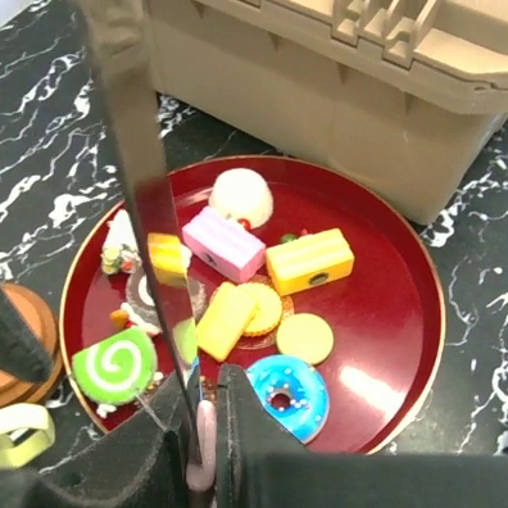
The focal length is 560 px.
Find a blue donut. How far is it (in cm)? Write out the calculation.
Position in the image: (284, 377)
Opposite edges: (260, 359), (324, 423)
Span in the image = sqrt((324 - 260)**2 + (423 - 359)**2) = 91 px
True span ~ 6.4 cm
Distance = focal length * true span / span in the image = 560 * 6.4 / 91 = 39.4 cm
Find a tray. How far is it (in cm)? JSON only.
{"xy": [382, 307], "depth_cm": 45.9}
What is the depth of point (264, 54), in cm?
44.8
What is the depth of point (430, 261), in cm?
45.0
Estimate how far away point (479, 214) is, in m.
0.504
